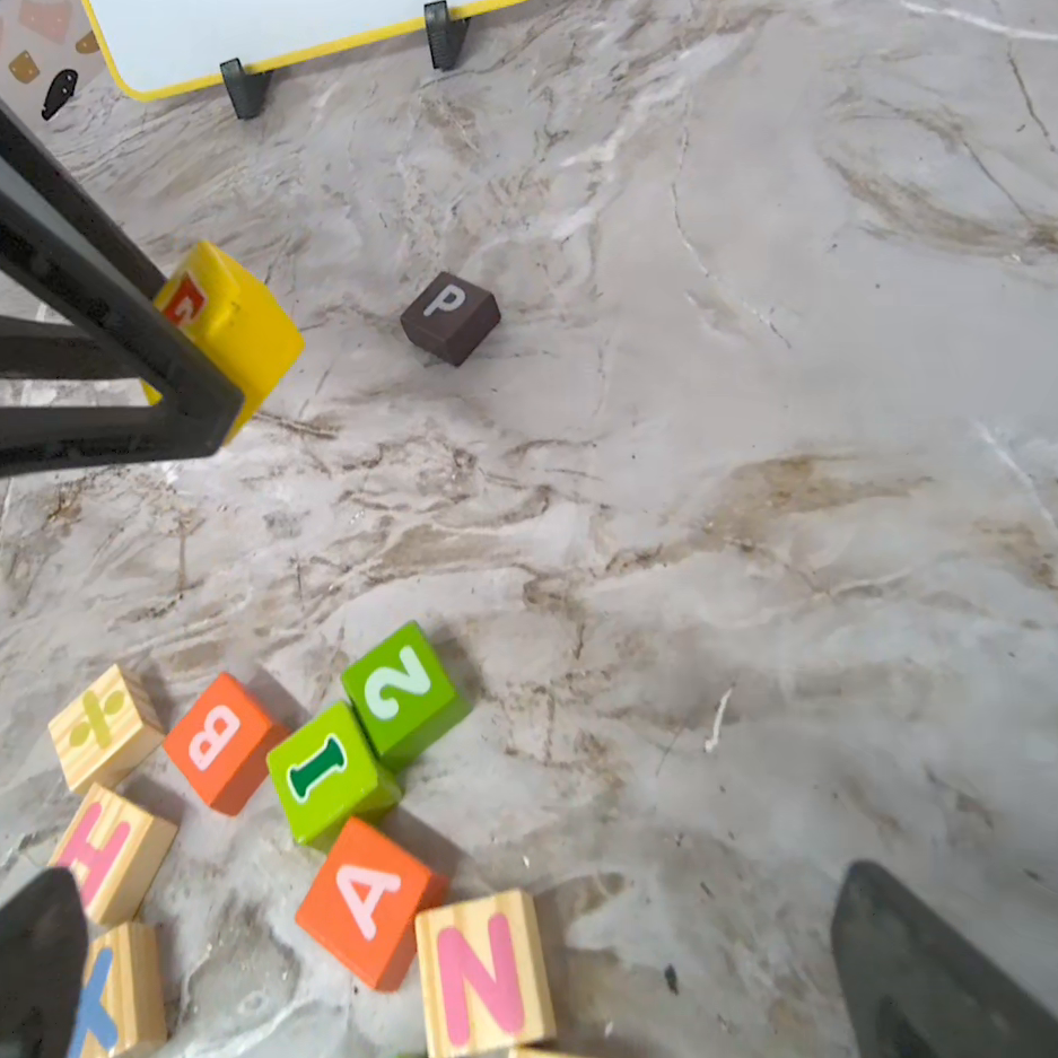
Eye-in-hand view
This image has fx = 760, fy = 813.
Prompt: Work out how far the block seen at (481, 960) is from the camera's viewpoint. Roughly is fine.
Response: 19 cm

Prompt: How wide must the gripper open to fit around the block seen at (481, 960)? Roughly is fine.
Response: 3 cm

